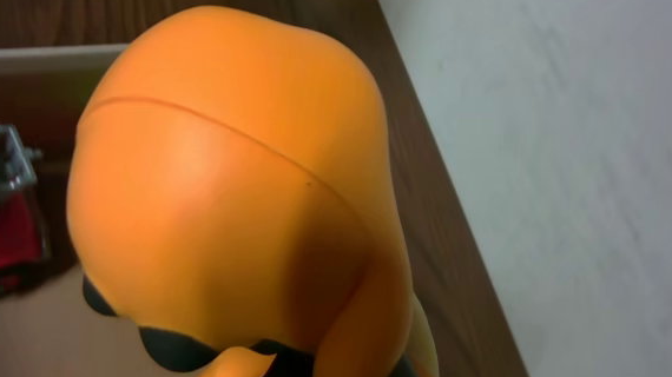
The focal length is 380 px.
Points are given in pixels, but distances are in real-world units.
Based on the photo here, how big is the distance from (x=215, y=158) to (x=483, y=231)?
382 millimetres

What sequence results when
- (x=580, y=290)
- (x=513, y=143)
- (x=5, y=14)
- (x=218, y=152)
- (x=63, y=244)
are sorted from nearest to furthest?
(x=218, y=152) < (x=63, y=244) < (x=5, y=14) < (x=580, y=290) < (x=513, y=143)

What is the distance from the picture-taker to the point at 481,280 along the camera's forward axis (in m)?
0.391

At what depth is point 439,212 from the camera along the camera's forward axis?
396mm

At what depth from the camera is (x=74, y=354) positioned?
7.99 inches

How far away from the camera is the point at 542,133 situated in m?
0.339

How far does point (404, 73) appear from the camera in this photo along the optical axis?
1.498ft

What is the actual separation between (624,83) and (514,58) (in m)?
0.095

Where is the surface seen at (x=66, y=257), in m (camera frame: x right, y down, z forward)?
(-0.150, 0.039, 0.213)

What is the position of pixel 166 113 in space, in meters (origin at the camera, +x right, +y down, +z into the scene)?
(-0.030, -0.013, 0.067)

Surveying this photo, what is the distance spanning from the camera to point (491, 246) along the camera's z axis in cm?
39.6

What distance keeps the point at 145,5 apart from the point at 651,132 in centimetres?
40.1

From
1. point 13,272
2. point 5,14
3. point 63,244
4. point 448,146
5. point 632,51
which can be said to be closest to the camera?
point 13,272

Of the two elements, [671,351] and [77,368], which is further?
[671,351]

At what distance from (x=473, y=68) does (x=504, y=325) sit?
264 mm

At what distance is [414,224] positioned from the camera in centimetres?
37.1

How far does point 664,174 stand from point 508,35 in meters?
0.174

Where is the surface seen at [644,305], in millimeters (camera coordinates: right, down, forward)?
(241, 92, 292)

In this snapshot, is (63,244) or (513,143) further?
(513,143)

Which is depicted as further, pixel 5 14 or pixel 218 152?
pixel 5 14

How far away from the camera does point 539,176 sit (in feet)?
1.137

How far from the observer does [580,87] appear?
12.23 inches

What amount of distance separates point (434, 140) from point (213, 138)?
397 millimetres
